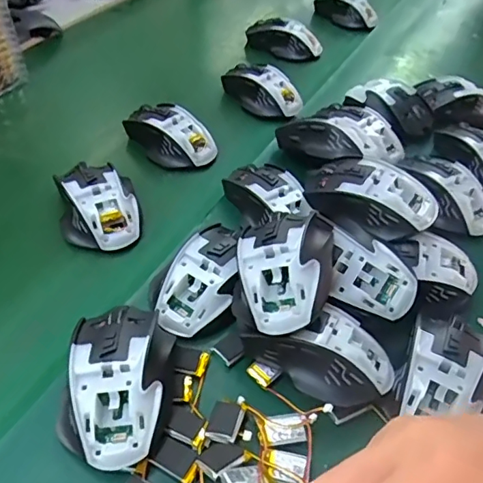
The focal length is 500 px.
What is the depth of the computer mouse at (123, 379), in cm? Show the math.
Edge pixels: (132, 306), (105, 471)
True span ≈ 11.4 cm
Span in the image = √((132 - 105)² + (471 - 306)²) = 167 px
Distance = focal length · true span / span in the image = 500 · 11.4 / 167 = 34.1 cm
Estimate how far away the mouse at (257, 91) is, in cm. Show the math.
Edge pixels: (235, 66), (292, 117)
True span ≈ 9.9 cm
Span in the image = √((292 - 235)² + (117 - 66)²) = 76 px
Distance = focal length · true span / span in the image = 500 · 9.9 / 76 = 65.1 cm
